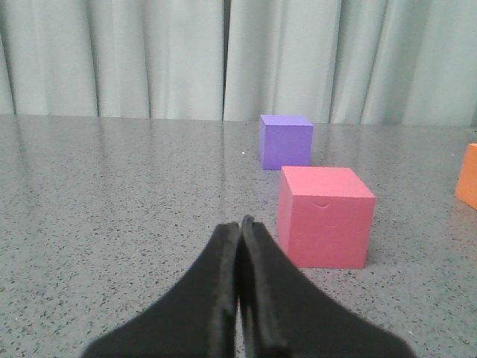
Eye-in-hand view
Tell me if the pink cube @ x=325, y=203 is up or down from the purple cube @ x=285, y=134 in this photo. down
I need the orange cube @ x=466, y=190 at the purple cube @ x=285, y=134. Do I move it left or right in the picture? left
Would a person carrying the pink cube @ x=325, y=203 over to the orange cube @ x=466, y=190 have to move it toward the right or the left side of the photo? right
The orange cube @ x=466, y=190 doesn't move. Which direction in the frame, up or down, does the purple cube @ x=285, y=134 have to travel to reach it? down
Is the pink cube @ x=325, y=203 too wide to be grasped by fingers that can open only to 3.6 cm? Yes.
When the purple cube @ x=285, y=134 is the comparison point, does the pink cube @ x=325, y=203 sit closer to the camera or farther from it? closer
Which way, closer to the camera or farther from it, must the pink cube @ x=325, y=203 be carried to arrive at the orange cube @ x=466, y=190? farther
